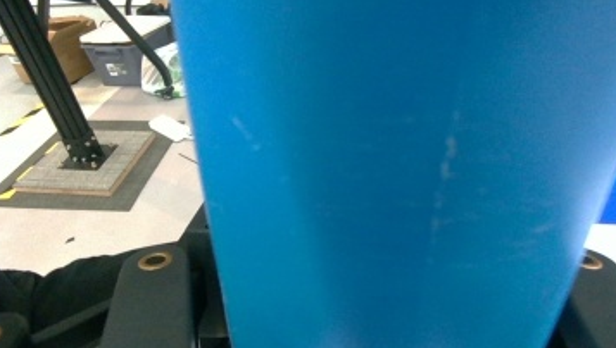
Tell me whether the smooth blue wall at (x=413, y=162) is closer to the camera than pixel (x=104, y=81). Write 1 for yes and 0 for no. Answer: 1
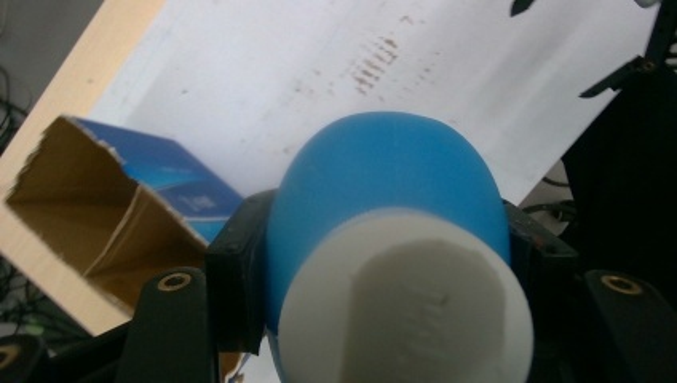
Tell me whether the box at (x=96, y=198) is closer to the camera than the bottle at (x=391, y=192). Write 1 for yes and 0 for no. Answer: 0
